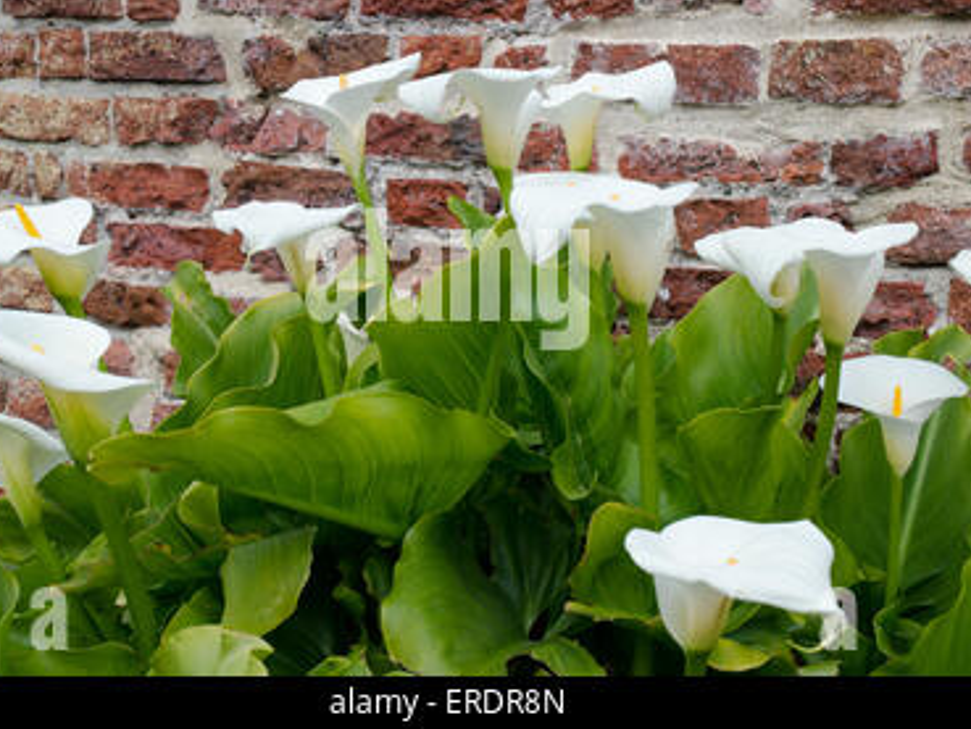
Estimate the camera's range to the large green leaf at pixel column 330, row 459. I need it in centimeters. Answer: 145.3 cm
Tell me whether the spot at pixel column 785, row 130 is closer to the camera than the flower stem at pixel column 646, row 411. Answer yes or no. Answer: no
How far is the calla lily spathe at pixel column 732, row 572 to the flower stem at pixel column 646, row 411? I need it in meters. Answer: 0.294 m
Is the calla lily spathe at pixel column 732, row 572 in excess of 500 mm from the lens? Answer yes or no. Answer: yes
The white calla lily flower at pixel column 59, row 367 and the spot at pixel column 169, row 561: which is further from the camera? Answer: the spot at pixel column 169, row 561
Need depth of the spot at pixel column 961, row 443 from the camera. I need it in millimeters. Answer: 1700 mm
